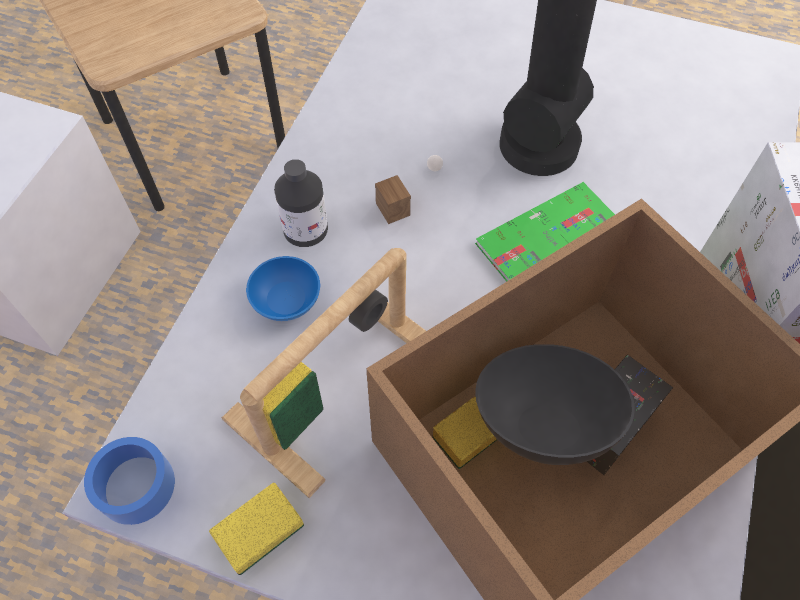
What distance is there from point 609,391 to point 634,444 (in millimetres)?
120

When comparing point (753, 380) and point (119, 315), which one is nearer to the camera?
point (753, 380)

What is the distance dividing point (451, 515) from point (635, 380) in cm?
30.7

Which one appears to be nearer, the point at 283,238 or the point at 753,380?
the point at 753,380

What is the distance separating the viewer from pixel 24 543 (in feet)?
5.162

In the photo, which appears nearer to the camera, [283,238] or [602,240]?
[602,240]

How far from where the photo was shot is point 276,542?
88.8cm

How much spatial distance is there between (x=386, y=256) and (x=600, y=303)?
36.0 cm

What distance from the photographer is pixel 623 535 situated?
2.985ft

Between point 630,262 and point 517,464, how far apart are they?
30.0 centimetres

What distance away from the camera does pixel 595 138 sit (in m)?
1.246

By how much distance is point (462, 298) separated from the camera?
1085mm

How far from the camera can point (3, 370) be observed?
1779mm

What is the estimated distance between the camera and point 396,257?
2.948 ft

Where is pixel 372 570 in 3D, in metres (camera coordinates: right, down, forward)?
(-0.033, 0.324, 0.890)

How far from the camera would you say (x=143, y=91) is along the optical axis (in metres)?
2.256

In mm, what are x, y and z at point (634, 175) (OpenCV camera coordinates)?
(380, -202, 1205)
